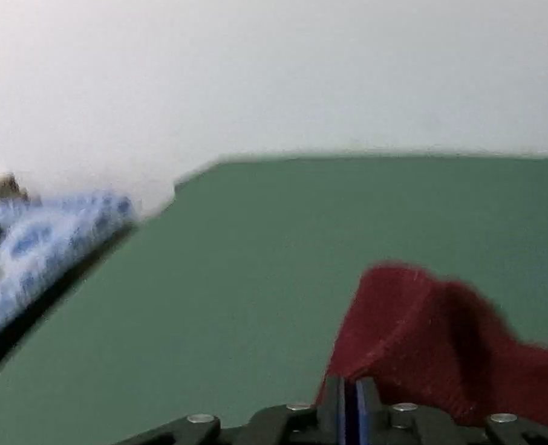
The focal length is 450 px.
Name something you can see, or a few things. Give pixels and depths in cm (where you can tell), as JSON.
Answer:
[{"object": "blue-and-white patterned cloth", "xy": [22, 269]}, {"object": "green table", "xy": [264, 257], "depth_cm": 33.2}]

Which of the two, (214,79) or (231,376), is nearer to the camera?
(231,376)

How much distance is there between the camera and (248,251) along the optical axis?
13.66 inches

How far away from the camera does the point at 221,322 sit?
11.19 inches

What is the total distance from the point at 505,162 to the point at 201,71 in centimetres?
32.2

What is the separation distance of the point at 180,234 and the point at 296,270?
0.147 metres

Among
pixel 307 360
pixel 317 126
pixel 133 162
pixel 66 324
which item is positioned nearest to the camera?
pixel 307 360

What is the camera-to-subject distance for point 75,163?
66.1 centimetres

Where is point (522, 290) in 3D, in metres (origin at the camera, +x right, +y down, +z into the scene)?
(0.138, 0.036, 0.223)

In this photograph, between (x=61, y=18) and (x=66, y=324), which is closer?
(x=66, y=324)

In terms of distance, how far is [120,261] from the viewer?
1.349 ft

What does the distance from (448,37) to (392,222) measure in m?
0.165

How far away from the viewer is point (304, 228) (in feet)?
1.152

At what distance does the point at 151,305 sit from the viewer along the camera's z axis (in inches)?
12.88

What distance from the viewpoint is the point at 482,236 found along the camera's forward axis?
27.6 centimetres

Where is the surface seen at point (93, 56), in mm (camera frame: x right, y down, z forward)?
(-240, -217, 526)

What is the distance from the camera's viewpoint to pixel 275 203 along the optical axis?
15.81 inches

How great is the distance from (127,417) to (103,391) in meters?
0.037
